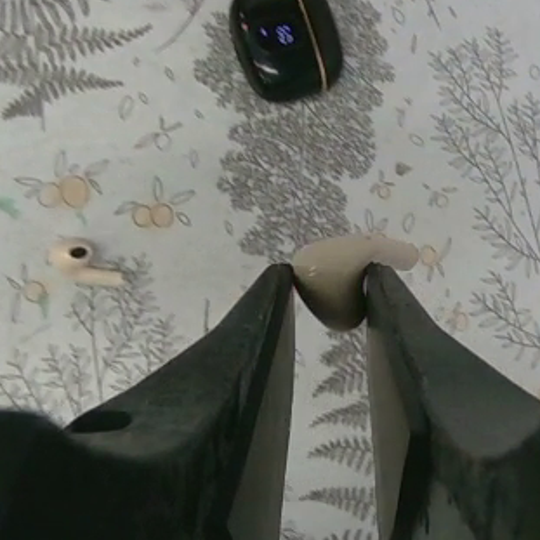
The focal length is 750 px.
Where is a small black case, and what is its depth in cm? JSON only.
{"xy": [282, 26], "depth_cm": 31.7}
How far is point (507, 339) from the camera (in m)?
0.350
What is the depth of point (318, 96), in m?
0.340
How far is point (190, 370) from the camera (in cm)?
9.1
